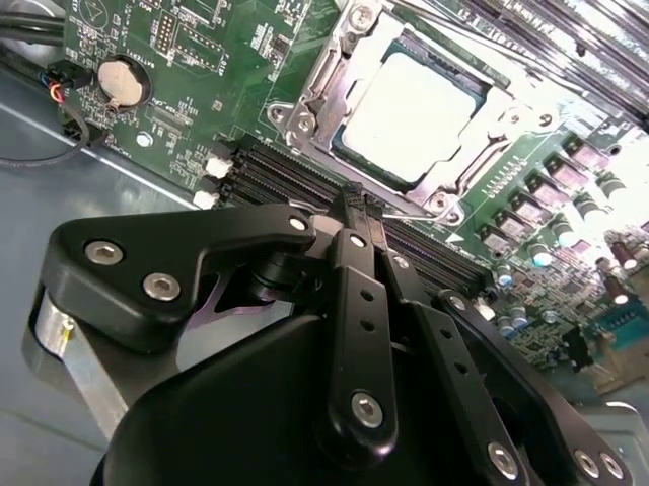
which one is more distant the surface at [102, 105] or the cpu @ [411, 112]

the surface at [102, 105]

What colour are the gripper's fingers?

Mostly black

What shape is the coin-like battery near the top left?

The battery is round, like a flat disc.

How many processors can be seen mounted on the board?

There is one processor on the board.

